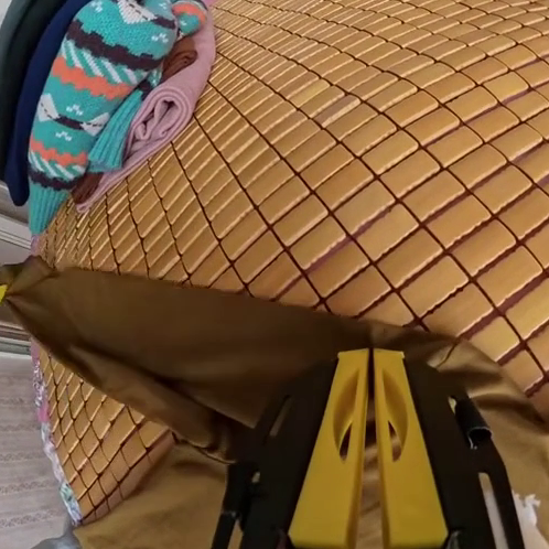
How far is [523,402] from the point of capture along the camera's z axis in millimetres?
136

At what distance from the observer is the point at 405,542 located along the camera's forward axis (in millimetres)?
42

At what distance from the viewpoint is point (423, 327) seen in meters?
0.180

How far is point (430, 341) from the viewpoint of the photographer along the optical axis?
0.554 feet
